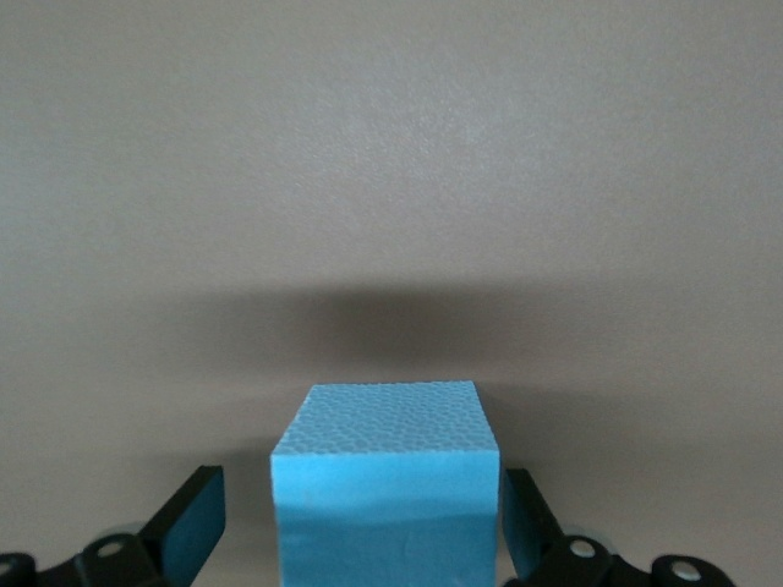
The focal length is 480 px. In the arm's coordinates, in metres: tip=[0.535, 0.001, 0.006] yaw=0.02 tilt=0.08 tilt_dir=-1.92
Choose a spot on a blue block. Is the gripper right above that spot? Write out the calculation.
Blue block: at (387, 467)
Spot straight below the gripper: (365, 477)
Error right in the image ≈ 0.011 m
Error up in the image ≈ 0.028 m
Image right, in the arm's axes = (cos(yaw), sin(yaw)) = (cos(0.02), sin(0.02)) = (1.000, 0.020)
Image up, in the arm's axes = (-sin(yaw), cos(yaw)) = (-0.020, 1.000)
Move = error right × image right + error up × image up = 0.011 × (1.000, 0.020) + 0.028 × (-0.020, 1.000) = (0.010, 0.028) m
Goal = tip + move = (0.535, 0.001) + (0.010, 0.028) = (0.545, 0.029) m
Distance to move = √(0.010² + 0.028²) = 0.030 m
Lined up (within 0.02 m)? 0.030 ≥ 0.02, so no
